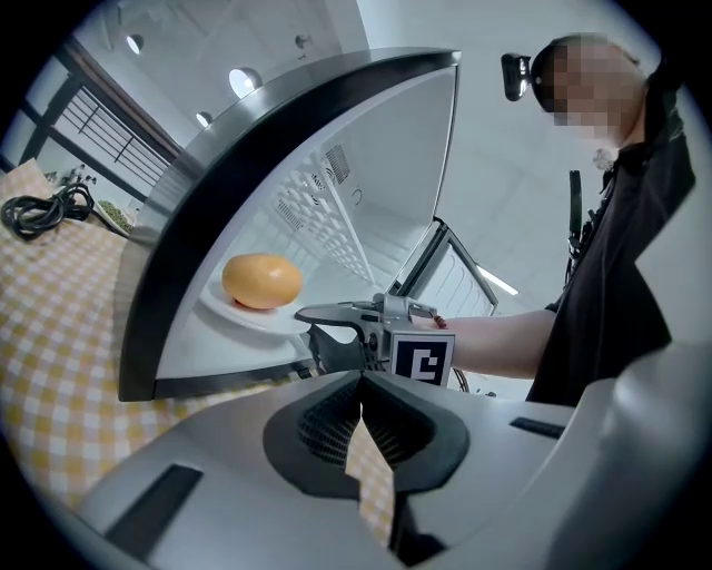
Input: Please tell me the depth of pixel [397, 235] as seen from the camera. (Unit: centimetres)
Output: 44.8
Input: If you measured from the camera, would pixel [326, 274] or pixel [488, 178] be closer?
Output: pixel [326, 274]
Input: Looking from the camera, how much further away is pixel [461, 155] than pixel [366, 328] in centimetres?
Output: 178.8
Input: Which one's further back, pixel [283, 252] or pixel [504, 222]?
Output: pixel [504, 222]
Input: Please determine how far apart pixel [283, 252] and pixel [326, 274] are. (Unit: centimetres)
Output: 14.0
